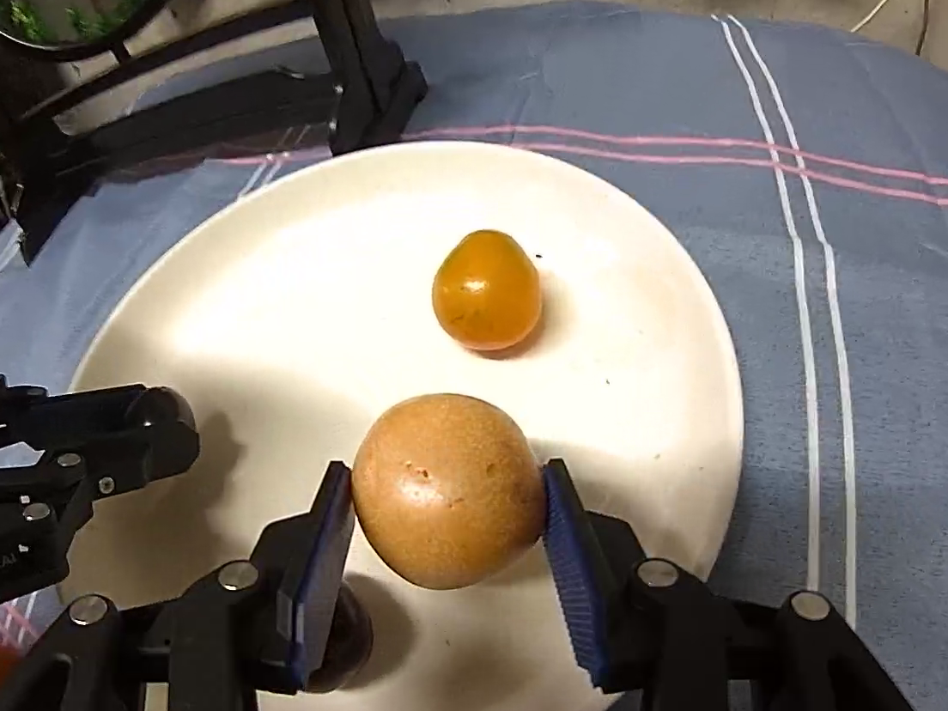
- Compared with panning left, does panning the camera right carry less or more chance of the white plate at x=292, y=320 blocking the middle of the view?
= less
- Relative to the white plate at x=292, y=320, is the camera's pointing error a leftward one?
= no
